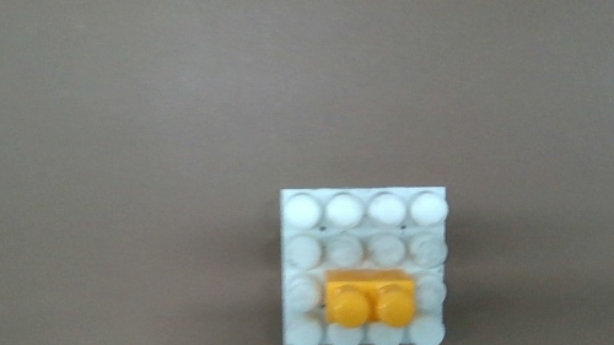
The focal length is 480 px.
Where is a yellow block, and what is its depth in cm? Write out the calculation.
Position in the image: (360, 297)
Endpoints: (326, 298), (414, 298)
Apparent size = 414 − 326 = 88 px
True size ≈ 6.2 cm
Distance = focal length × true size ÷ apparent size = 480 × 6.2 ÷ 88 = 33.8 cm
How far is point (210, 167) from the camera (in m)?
0.372
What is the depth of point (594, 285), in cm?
37.7
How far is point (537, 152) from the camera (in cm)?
36.5
